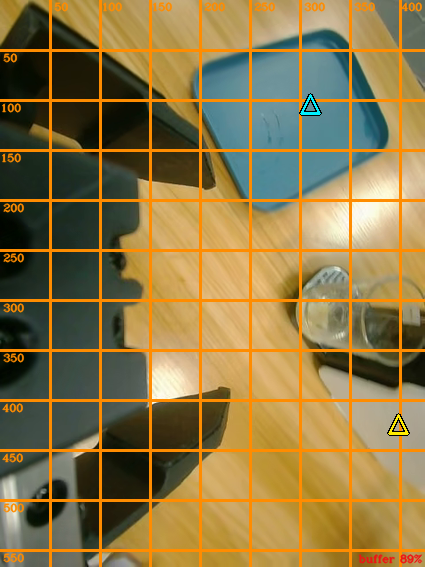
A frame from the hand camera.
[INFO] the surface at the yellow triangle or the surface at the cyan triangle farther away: the surface at the cyan triangle
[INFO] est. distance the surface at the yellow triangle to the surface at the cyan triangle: 14.3 inches
